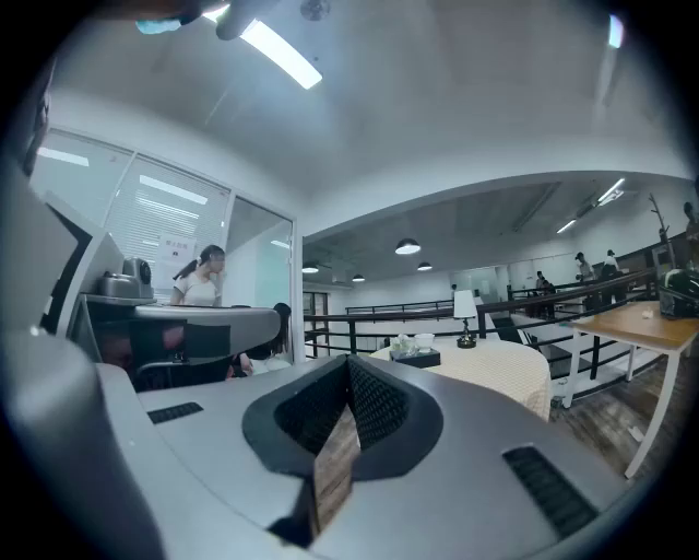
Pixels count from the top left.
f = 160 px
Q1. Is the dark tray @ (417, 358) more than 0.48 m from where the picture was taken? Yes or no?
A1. yes

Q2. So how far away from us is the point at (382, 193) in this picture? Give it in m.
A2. 1.79 m

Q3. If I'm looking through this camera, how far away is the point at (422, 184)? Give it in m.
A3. 1.55 m

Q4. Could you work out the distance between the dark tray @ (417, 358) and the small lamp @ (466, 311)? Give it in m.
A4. 0.48 m

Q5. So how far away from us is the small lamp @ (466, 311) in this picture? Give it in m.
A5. 0.91 m

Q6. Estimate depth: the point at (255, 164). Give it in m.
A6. 1.73 m

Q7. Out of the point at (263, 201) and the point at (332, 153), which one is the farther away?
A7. the point at (332, 153)

